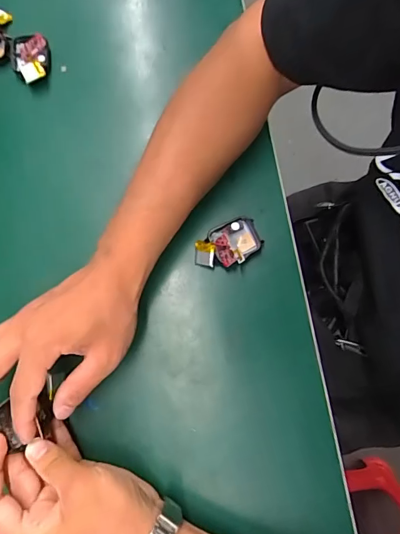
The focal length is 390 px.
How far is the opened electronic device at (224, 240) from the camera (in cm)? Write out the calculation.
Edges: (194, 264), (258, 233)
Real size ≈ 6.4 cm
Apparent size = √((258 − 194)² + (264 − 233)²) = 71 px
Depth = focal length × real size / apparent size = 390 × 6.4 / 71 = 35.2 cm
